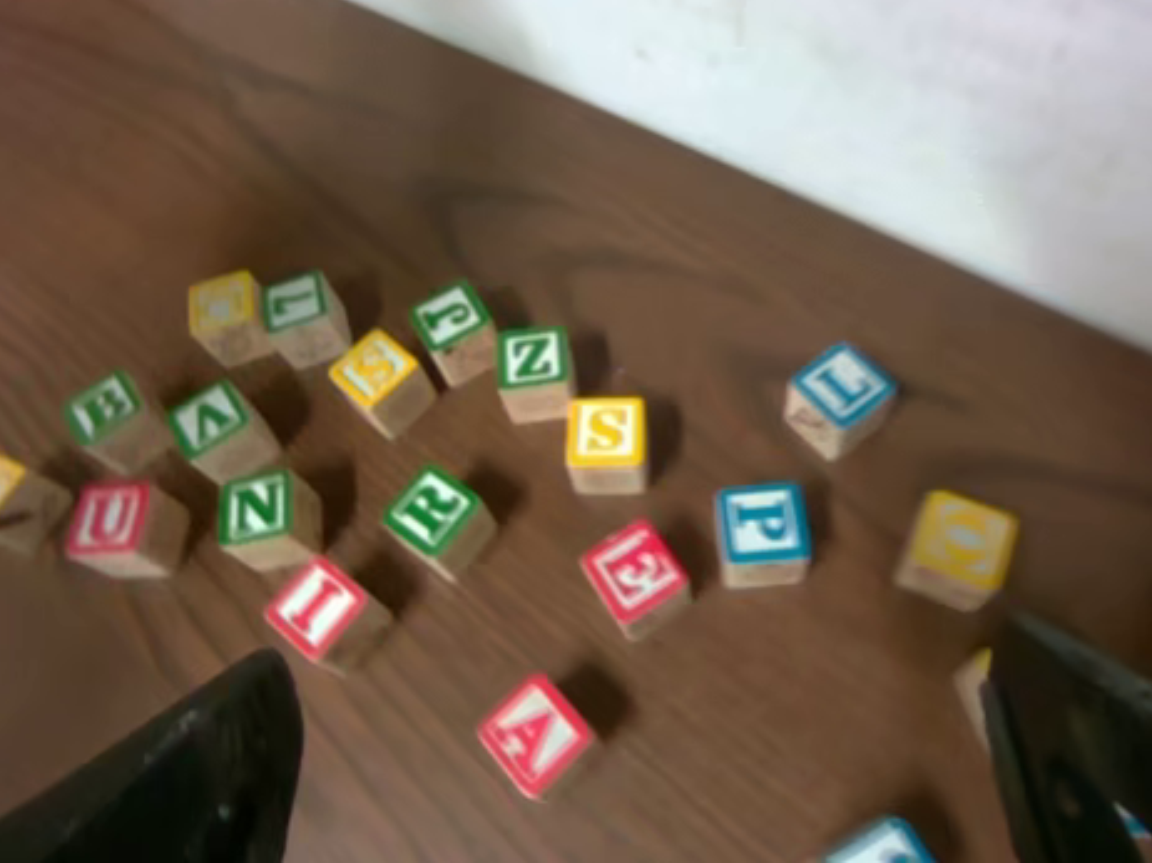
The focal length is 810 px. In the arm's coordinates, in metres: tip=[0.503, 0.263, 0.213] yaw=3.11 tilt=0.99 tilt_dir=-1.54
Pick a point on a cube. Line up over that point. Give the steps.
Cube: at (762, 523)
Going straight down, the gripper lands at: (678, 846)
Offset right in the picture ≈ 0.035 m
Offset up in the picture ≈ 0.104 m
Picture right, in the arm's axes = (cos(yaw), sin(yaw)) = (cos(3.11), sin(3.11)) = (-1.000, 0.032)
Picture up, in the arm's axes = (-sin(yaw), cos(yaw)) = (-0.032, -1.000)
Move = offset right × picture right + offset up × picture up = 0.035 × (-1.000, 0.032) + 0.104 × (-0.032, -1.000) = (-0.038, -0.103) m
New position = tip + move = (0.503, 0.263) + (-0.038, -0.103) = (0.465, 0.160) m
Length of the move = √((-0.038)² + (-0.103)²) = 0.110 m
Lined up to begin with (within 0.02 m)? 0.110 ≥ 0.02, so no
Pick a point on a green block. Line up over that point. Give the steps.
Green block: at (431, 511)
Going straight down, the gripper lands at: (678, 846)
Offset right in the picture ≈ -0.092 m
Offset up in the picture ≈ 0.113 m
Picture right, in the arm's axes = (cos(yaw), sin(yaw)) = (cos(3.11), sin(3.11)) = (-1.000, 0.032)
Picture up, in the arm's axes = (-sin(yaw), cos(yaw)) = (-0.032, -1.000)
Move = offset right × picture right + offset up × picture up = -0.092 × (-1.000, 0.032) + 0.113 × (-0.032, -1.000) = (0.088, -0.116) m
New position = tip + move = (0.503, 0.263) + (0.088, -0.116) = (0.591, 0.147) m
Length of the move = √(0.088² + (-0.116)²) = 0.146 m
Lined up to begin with (within 0.02 m)? 0.146 ≥ 0.02, so no
